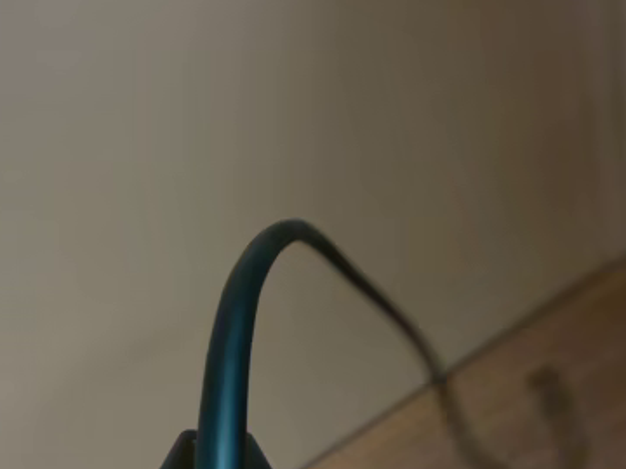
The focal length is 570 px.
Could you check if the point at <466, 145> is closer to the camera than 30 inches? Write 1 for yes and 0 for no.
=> 1
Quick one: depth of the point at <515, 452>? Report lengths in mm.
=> Approx. 561 millimetres.
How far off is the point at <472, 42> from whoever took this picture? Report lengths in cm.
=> Approx. 42.8 centimetres.
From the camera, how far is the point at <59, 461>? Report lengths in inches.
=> Approx. 18.3 inches.
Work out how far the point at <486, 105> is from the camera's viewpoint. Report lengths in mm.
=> Approx. 464 millimetres.
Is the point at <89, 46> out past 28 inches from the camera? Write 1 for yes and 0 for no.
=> 0
